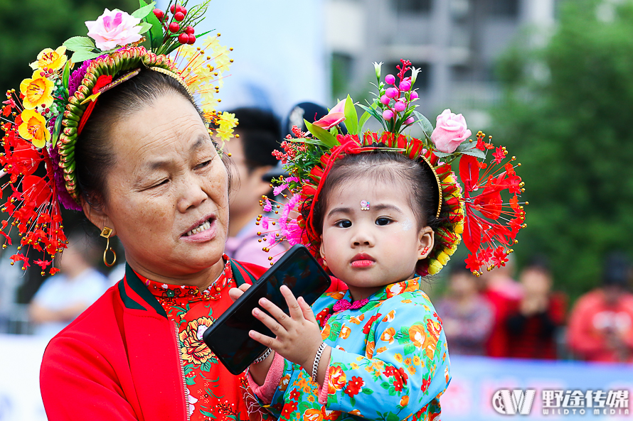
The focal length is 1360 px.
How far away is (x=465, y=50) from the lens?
2147 inches

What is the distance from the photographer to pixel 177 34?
459 centimetres

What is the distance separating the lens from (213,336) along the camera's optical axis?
3760 millimetres

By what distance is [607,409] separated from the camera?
1051 cm

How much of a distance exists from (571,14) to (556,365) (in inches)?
720

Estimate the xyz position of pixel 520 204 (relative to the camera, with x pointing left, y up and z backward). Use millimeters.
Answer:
(-721, 23, -4816)

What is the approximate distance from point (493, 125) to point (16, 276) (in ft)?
49.7

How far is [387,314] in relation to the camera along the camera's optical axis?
4082 millimetres

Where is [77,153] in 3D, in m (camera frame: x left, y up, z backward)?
(0.75, 0.18, -4.26)

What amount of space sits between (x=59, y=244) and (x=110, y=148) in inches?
28.5

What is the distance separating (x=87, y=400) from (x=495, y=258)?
1.67 metres

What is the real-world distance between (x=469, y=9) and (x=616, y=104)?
27.9m

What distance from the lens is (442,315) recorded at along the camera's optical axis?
54.0 ft

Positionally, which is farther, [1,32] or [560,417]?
[1,32]

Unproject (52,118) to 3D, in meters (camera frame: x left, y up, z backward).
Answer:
(0.82, 0.29, -4.21)

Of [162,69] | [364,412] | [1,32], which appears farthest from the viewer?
[1,32]

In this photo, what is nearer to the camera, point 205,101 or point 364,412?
point 364,412

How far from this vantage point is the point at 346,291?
4.60m

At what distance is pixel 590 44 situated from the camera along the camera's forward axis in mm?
27448

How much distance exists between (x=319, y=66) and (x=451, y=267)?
31.7ft

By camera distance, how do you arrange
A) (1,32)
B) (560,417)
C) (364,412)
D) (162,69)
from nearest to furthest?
(364,412)
(162,69)
(560,417)
(1,32)

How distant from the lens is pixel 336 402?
3721 mm

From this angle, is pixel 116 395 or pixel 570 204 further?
pixel 570 204
